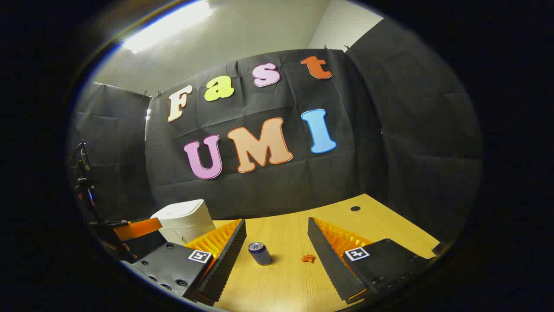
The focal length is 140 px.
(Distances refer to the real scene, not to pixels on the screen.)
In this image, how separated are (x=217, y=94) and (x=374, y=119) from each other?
1.052m

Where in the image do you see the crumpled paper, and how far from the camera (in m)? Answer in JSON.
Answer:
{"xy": [308, 258], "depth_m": 0.374}

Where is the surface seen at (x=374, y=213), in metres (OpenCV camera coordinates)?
(0.468, 0.224, 0.492)

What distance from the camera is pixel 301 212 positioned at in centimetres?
73.4

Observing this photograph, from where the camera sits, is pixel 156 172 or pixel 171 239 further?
pixel 156 172

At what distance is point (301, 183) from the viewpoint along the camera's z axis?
0.795 m

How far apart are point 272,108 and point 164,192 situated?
1.011 metres

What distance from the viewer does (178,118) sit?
2.773 feet

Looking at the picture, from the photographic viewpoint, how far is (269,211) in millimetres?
843

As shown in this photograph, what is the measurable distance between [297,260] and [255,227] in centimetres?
34.9

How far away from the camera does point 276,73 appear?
28.23 inches

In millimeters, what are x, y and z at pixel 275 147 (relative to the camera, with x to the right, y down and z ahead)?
(26, -141, 785)

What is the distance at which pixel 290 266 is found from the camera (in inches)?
14.00

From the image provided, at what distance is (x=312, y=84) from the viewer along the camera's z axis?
70.1 centimetres

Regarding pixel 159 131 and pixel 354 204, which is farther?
pixel 159 131

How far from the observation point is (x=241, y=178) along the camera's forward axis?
0.838m

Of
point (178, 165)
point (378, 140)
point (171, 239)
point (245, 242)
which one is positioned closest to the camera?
point (171, 239)

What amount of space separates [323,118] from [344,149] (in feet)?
0.780
